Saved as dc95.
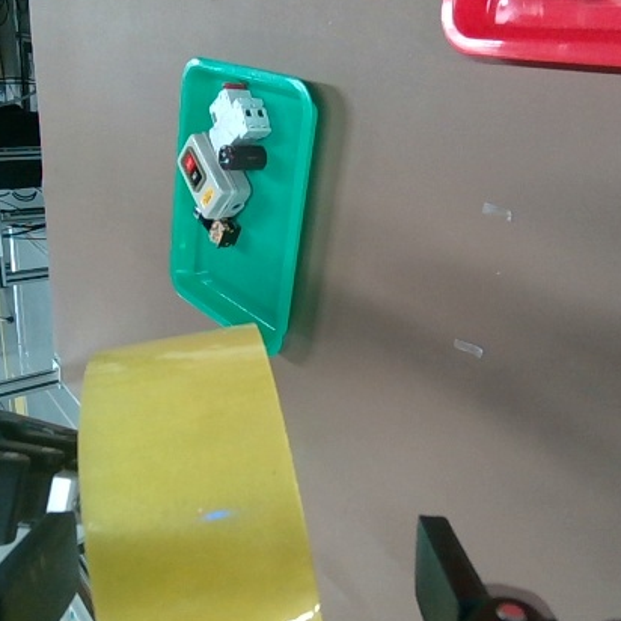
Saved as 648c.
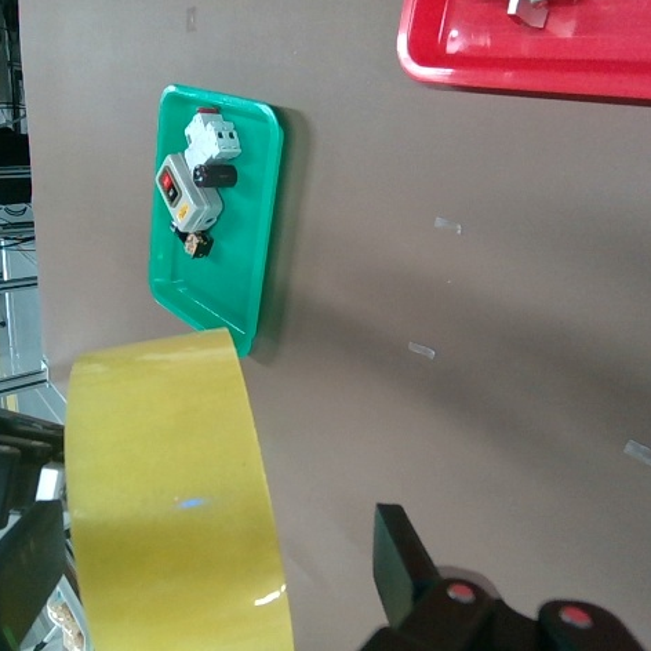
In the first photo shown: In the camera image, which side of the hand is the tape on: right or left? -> Left
